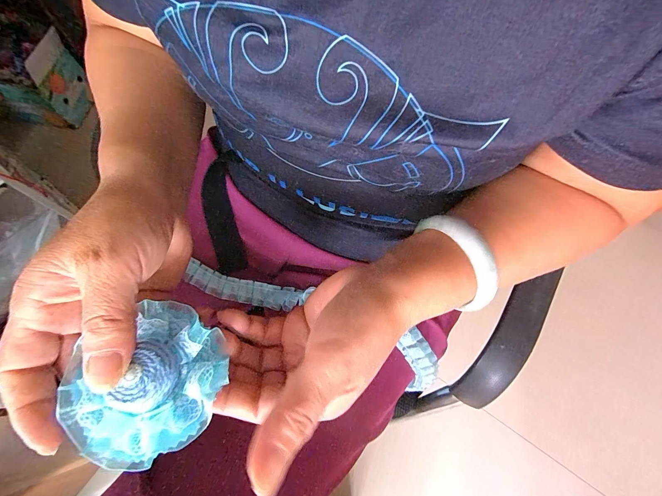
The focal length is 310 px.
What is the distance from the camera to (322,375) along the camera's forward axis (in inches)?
5.63

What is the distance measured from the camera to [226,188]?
0.359 meters

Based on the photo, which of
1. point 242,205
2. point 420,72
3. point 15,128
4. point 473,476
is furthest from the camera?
point 15,128

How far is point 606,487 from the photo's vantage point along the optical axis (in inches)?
30.91

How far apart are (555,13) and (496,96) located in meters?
0.034

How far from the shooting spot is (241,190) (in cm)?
34.6

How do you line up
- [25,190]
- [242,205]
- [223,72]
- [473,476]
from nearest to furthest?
[223,72] → [242,205] → [25,190] → [473,476]

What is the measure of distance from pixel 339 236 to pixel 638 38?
9.02 inches

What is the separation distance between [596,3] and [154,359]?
0.795ft

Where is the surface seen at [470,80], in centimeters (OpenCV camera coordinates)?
(6.7, -8.1, 14.9)

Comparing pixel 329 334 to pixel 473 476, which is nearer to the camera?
pixel 329 334

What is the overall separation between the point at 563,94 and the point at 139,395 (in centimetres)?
23.7

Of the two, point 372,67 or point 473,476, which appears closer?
point 372,67

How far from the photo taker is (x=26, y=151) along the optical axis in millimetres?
1107

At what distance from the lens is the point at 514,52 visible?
13.6cm

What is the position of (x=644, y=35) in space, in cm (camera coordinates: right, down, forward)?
(11.4, -7.7, 11.3)

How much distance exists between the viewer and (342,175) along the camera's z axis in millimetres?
238

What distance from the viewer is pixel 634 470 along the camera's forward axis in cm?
80.3

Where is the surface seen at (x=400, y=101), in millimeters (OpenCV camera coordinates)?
(37, -79, 166)

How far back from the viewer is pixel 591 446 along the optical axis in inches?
33.38

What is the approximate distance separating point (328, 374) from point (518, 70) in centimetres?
16.3

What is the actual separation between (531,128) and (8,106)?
4.997ft

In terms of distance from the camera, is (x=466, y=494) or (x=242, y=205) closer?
(x=242, y=205)
